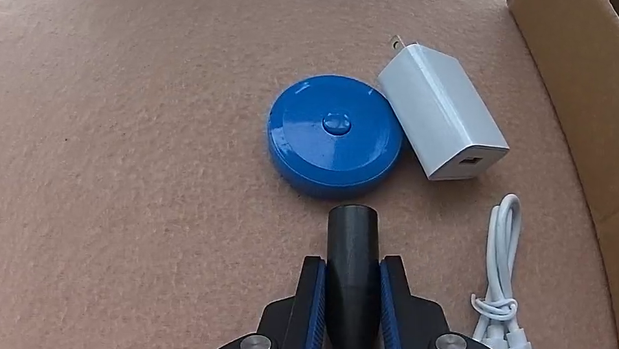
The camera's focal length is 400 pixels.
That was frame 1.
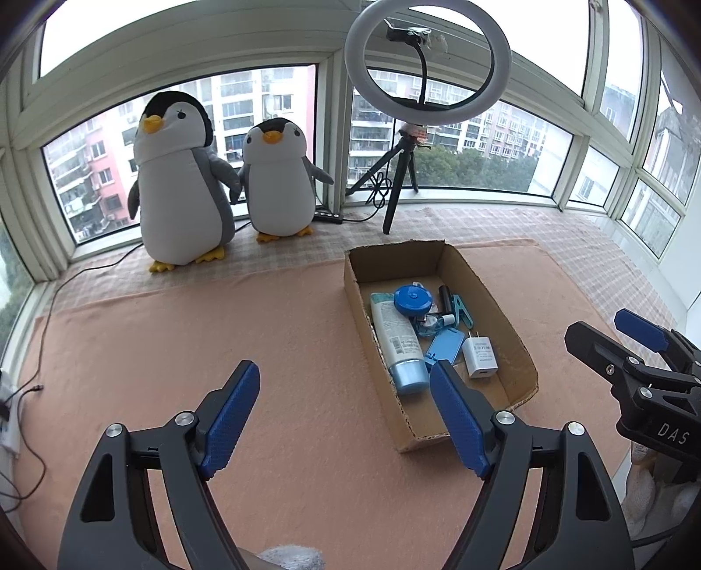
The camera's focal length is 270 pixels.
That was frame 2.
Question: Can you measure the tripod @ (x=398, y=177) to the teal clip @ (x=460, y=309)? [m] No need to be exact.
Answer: 0.26m

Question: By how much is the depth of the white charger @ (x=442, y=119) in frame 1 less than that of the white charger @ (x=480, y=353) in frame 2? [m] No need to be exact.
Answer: 0.16m

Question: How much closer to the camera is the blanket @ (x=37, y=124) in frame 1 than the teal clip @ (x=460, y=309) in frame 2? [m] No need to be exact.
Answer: 0.22m

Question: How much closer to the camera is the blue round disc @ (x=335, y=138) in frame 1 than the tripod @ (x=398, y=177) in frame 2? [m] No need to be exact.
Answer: 0.32m

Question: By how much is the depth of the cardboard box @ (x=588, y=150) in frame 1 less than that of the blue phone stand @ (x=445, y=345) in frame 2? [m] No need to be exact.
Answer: 0.17m

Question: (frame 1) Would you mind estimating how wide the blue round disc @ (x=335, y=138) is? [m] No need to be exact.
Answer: 0.05m

